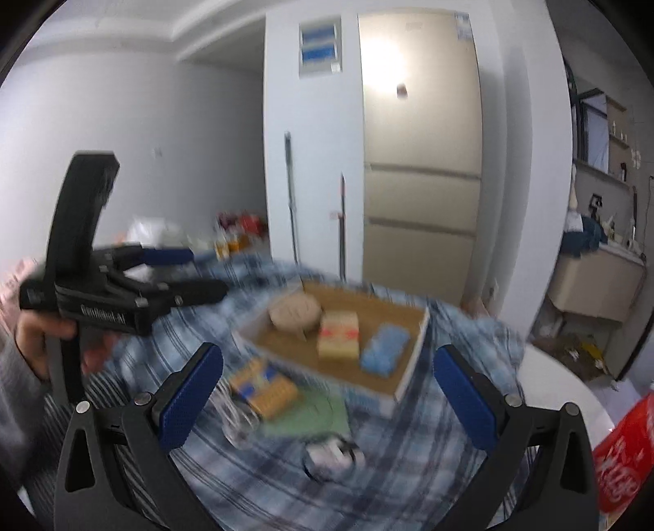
**What width must the gripper clear to close on the red-and-cream pack at <338, 333>? Round it. Reply in plain English.**
Side to side, the width of the red-and-cream pack at <338, 333> is about 6 cm.

**In this picture, how far from the camera is the gold-and-blue pack at <263, 386>? Round it. Reply in plain English.**
The gold-and-blue pack at <263, 386> appears at a camera distance of 27 cm.

**Estimate the distance from the camera to the blue plaid cloth. Round it. Reply in plain English.**
Looking through the camera, the blue plaid cloth is about 19 cm away.

**What's nearer the camera in this picture, the green sheet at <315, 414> or the blue pack at <384, 349>? Reply in plain English.**
Of the two, the green sheet and the blue pack at <384, 349>, the one nearest the camera is the green sheet.

**What is the Euclidean distance between the blue pack at <384, 349> and the red-and-cream pack at <338, 333>? Round it. Reply in plain English.**
distance from the blue pack at <384, 349> to the red-and-cream pack at <338, 333> is roughly 7 cm

